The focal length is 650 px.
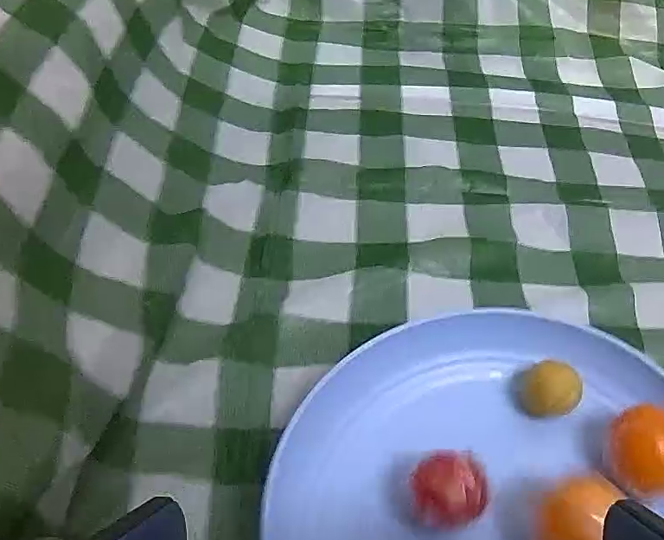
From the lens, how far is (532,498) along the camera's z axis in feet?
0.811

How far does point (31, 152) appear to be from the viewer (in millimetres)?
253

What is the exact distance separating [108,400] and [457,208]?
0.729 ft

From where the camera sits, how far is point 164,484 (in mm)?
250

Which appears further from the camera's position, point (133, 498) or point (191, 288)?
point (191, 288)

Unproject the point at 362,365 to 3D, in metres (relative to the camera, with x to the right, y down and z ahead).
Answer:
(0.013, 0.040, 0.271)

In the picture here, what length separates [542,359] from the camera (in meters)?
0.284

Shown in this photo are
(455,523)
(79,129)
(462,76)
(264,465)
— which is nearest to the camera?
(455,523)

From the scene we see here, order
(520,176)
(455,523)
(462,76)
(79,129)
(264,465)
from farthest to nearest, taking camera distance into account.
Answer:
(462,76) > (520,176) > (79,129) > (264,465) > (455,523)

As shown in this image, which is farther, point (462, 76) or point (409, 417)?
point (462, 76)

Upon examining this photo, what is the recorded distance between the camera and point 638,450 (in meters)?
0.237

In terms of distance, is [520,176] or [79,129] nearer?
[79,129]

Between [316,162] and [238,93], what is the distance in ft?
0.275

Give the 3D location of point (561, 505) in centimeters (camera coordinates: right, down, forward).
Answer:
(8.4, 8.6, 21.4)

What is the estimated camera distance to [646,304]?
0.321 meters

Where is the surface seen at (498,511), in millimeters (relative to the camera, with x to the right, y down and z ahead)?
(68, 98, 244)

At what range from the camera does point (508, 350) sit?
28.7cm

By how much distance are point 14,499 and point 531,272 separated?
27.3 centimetres

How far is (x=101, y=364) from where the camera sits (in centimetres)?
24.2

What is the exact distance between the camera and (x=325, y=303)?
32.0cm

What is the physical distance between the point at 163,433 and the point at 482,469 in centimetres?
13.5

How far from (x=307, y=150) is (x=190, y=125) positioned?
0.241ft

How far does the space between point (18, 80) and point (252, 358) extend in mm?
169
